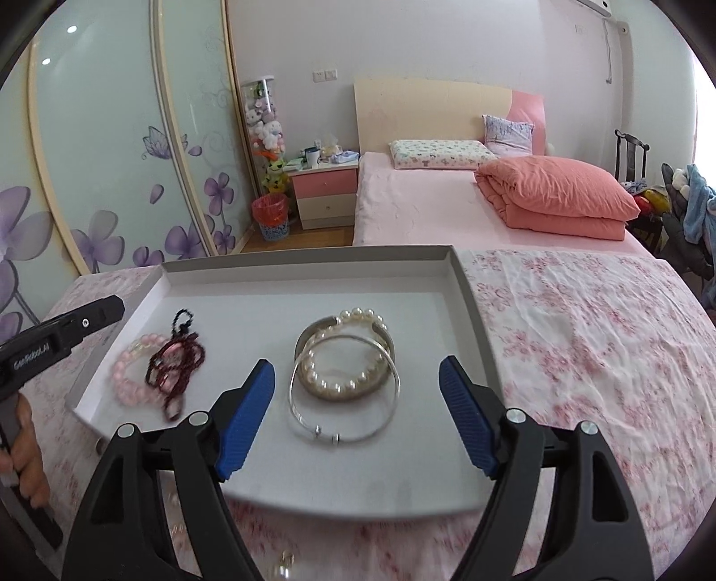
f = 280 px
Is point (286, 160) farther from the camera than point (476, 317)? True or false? True.
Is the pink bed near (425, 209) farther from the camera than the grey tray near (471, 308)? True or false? True.
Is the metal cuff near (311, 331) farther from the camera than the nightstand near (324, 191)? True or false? False.
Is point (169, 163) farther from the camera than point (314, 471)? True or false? True.
